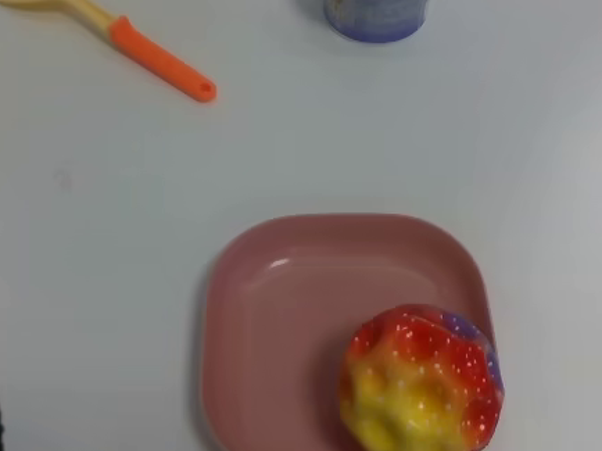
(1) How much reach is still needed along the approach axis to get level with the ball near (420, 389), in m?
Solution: About 0.168 m
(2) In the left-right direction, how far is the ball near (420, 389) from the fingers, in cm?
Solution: Right by 4.9 cm
